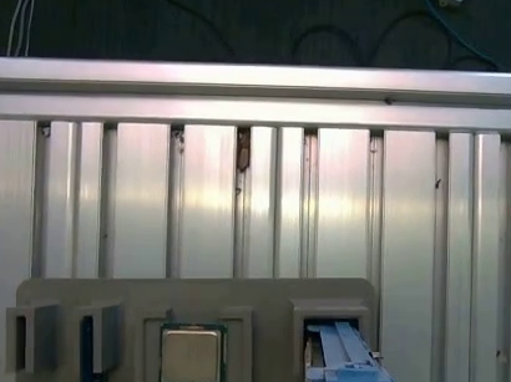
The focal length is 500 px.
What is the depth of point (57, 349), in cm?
28.2
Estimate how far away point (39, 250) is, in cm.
29.6
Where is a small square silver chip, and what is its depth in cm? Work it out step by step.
Position in the image: (190, 347)
Edge pixels: (160, 356), (220, 358)
Size in pixels = √((220 − 160)² + (358 − 356)²) = 60 px
Physical size ≈ 3.3 cm
Depth = focal length × physical size / size in pixels = 500 × 3.3 / 60 = 27.5 cm
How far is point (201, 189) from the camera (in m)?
0.295
